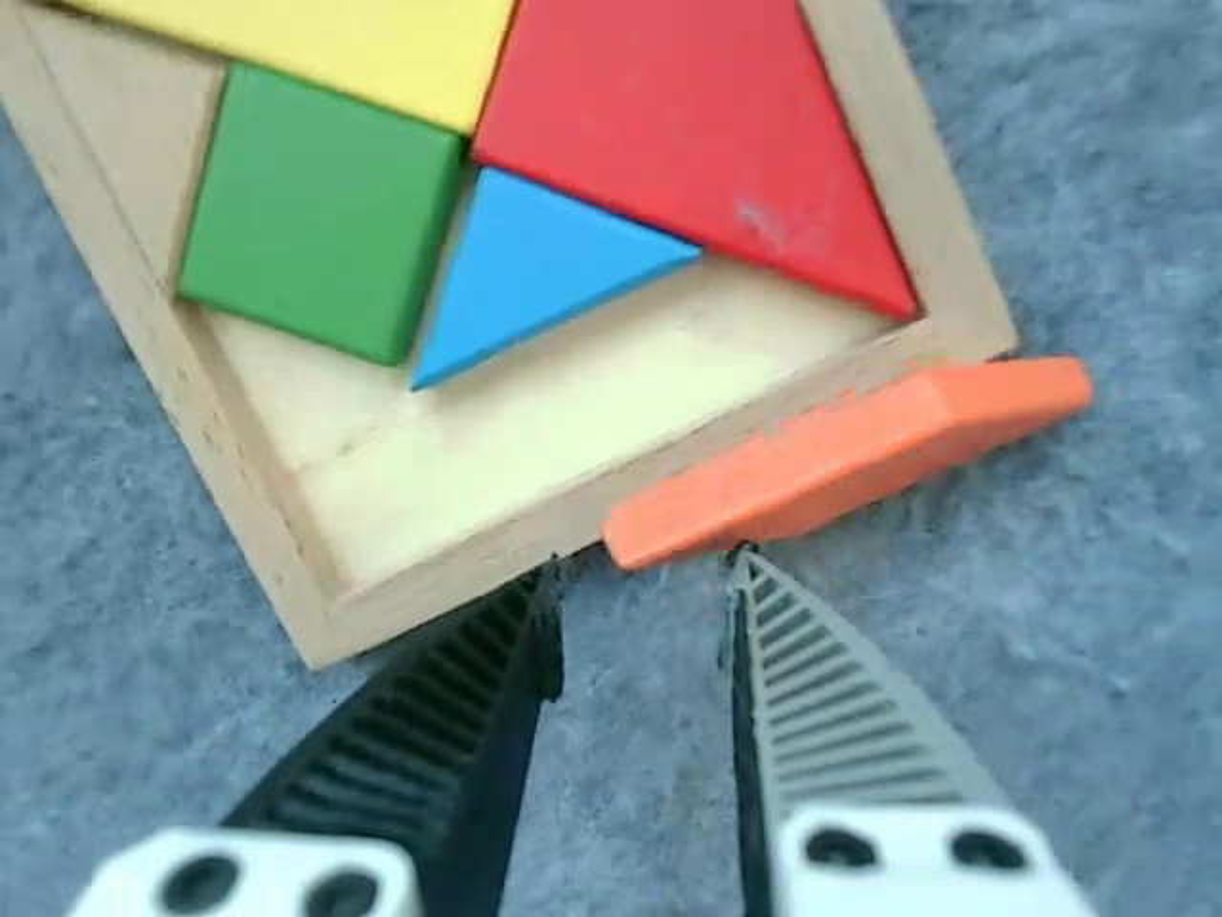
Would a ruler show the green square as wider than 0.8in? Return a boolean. True
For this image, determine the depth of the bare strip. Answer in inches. 5.5
